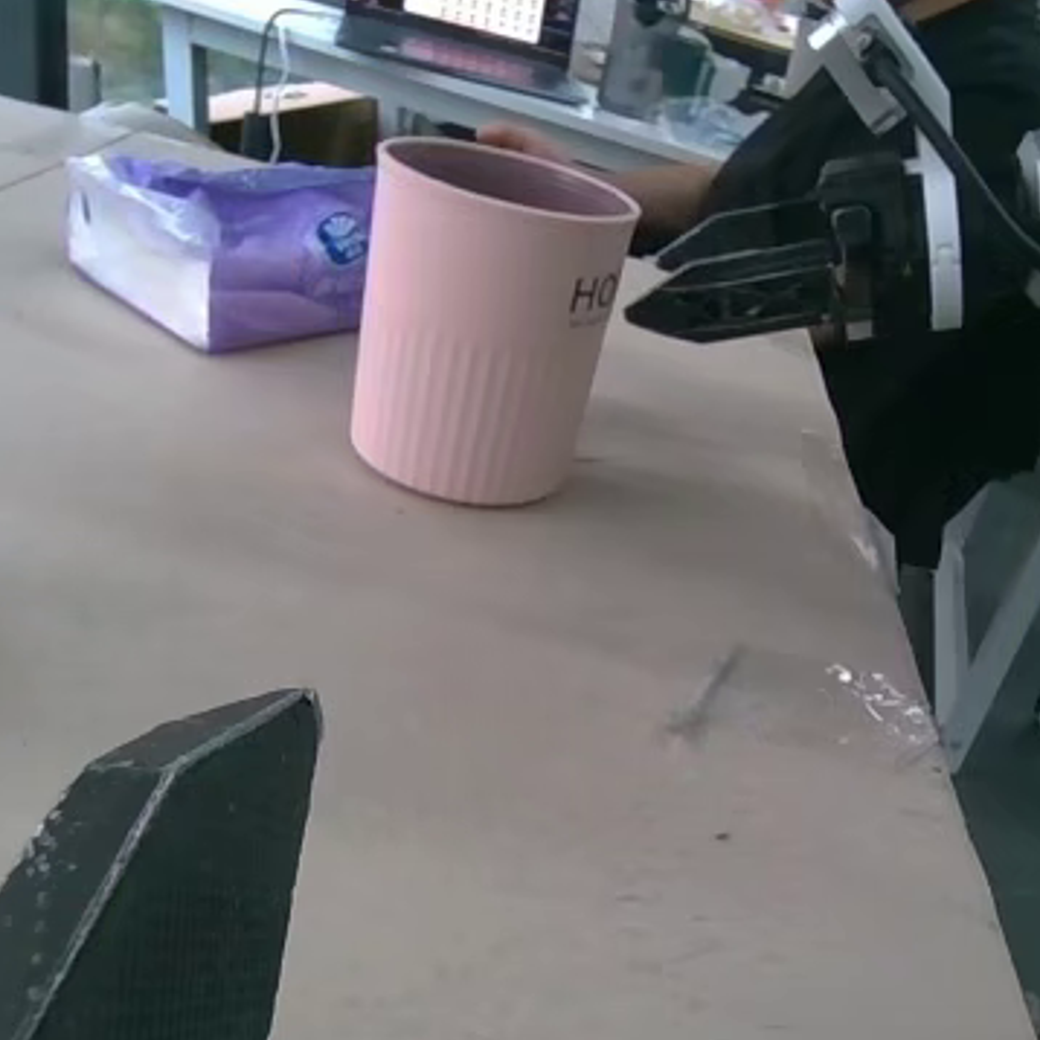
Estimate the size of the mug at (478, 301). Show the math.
Physical size ≈ 11.6 cm
Edge pixels: (428, 496), (516, 156)
Size in the image = √((516 − 428)² + (496 − 156)²) = 351 px
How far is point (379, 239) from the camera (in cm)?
33.1
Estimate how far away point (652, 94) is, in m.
1.297
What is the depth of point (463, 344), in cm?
33.2
